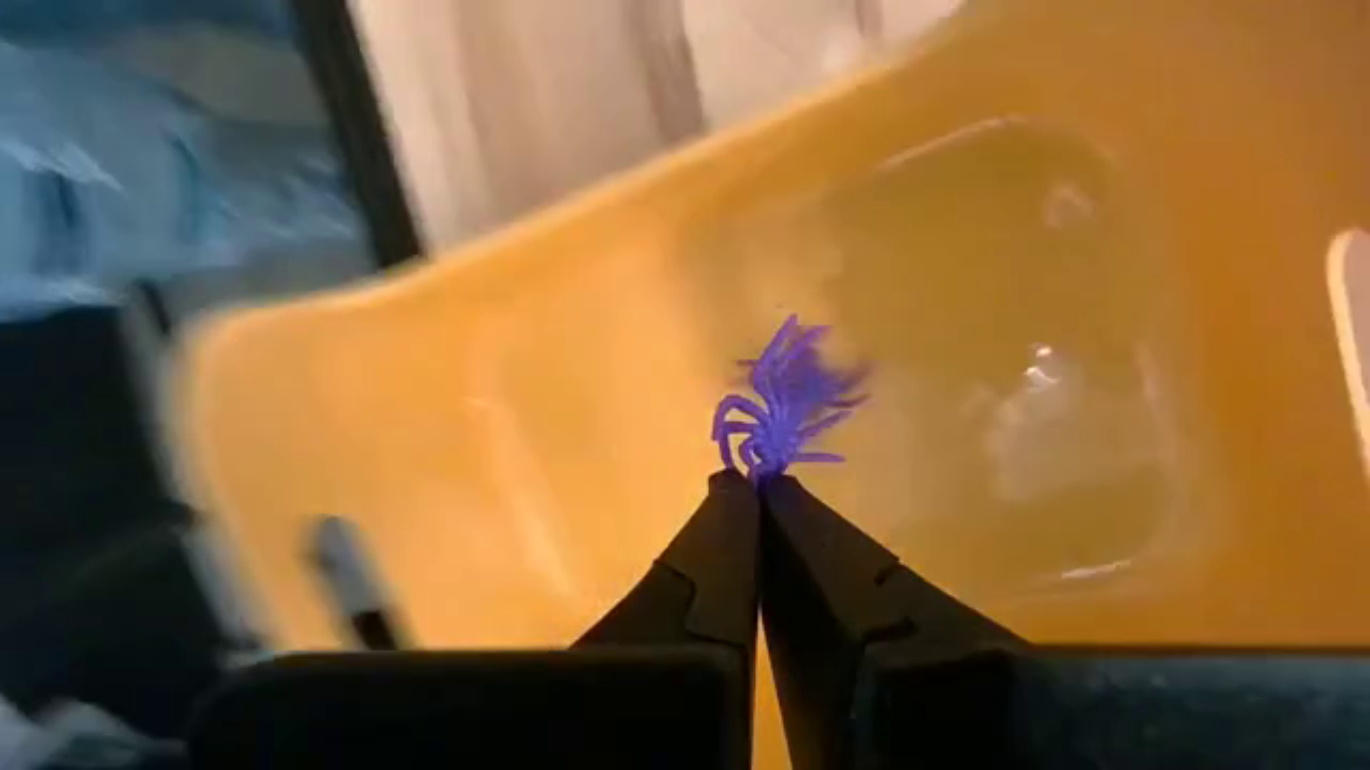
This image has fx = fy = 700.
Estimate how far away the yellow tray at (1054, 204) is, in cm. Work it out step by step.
Actual size ~ 22.5 cm
Edges: (204, 325), (1330, 321)
Apparent size = sqrt((1330 - 204)**2 + (325 - 321)**2) = 1126 px
Depth = focal length * actual size / apparent size = 700 * 22.5 / 1126 = 14.0 cm
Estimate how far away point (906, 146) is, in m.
0.154
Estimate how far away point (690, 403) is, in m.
0.189
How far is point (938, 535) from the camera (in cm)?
17.6
